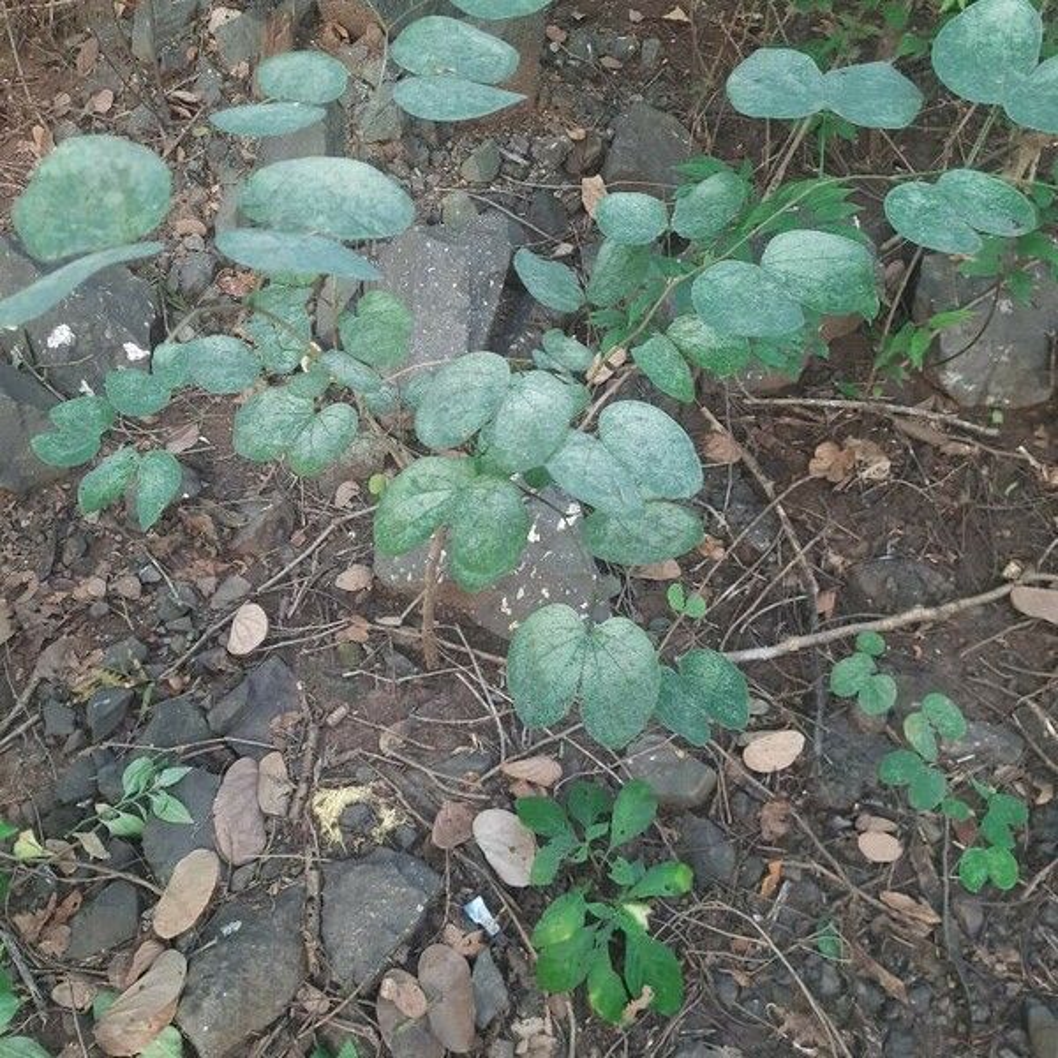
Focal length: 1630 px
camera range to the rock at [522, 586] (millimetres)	787
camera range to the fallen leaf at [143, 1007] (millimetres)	675
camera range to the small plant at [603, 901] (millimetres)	702
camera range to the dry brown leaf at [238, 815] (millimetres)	730
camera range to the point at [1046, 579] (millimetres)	818
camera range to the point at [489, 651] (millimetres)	791
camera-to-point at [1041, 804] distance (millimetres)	762
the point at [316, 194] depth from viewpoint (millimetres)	494
